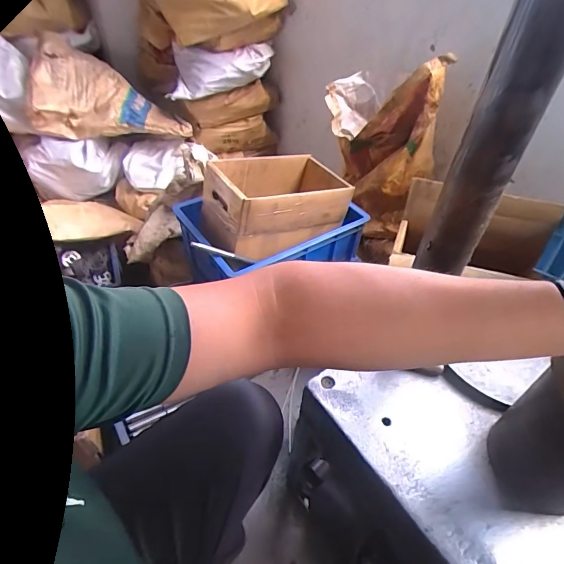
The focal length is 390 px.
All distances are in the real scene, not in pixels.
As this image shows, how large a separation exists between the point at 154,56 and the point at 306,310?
1641 mm

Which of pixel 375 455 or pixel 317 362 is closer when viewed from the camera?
pixel 317 362

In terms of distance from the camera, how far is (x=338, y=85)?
3.760ft

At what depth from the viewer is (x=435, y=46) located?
3.461ft

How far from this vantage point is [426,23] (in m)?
1.047

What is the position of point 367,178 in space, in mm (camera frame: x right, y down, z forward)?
(244, -292, 1109)

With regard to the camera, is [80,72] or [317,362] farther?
[80,72]

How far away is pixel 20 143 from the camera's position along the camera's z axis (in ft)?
4.868

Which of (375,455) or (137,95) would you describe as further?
(137,95)

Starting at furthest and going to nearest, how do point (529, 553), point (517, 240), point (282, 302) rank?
1. point (517, 240)
2. point (529, 553)
3. point (282, 302)

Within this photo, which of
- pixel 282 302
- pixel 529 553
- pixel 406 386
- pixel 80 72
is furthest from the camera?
pixel 80 72

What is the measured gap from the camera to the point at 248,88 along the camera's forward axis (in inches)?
57.96

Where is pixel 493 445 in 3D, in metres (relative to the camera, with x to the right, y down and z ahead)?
(0.296, 0.229, 0.547)

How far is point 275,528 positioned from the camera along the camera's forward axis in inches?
34.44

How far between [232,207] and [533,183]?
765mm

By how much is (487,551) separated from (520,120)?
0.484 metres

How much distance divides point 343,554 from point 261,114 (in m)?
1.510

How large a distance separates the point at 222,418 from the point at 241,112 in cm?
132.4

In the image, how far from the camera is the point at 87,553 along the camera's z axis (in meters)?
0.270

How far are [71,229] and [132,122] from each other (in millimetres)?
631

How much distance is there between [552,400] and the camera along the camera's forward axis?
0.451m

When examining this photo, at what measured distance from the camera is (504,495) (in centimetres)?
51.1

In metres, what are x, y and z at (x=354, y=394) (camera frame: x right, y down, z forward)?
(0.111, 0.174, 0.603)
